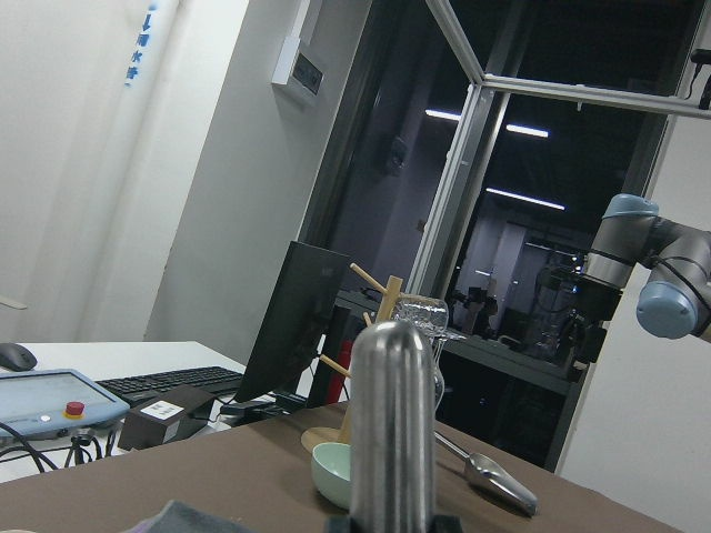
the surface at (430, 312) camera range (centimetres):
99
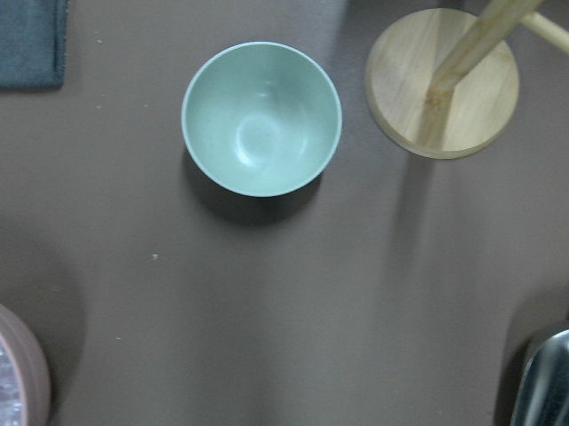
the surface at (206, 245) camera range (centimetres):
39
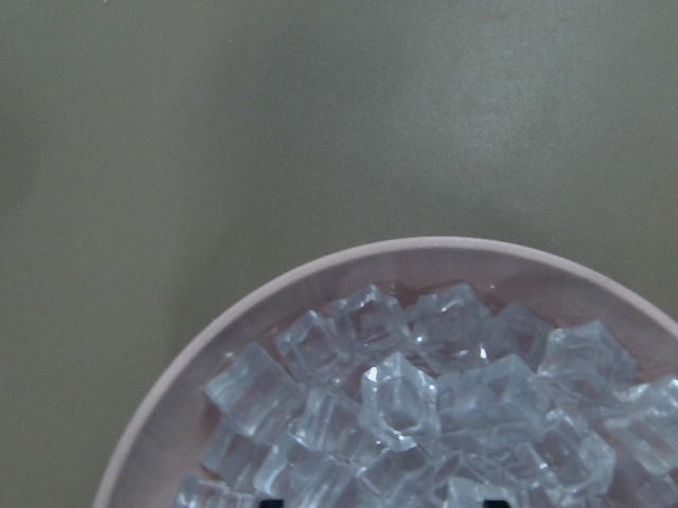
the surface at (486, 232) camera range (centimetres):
24
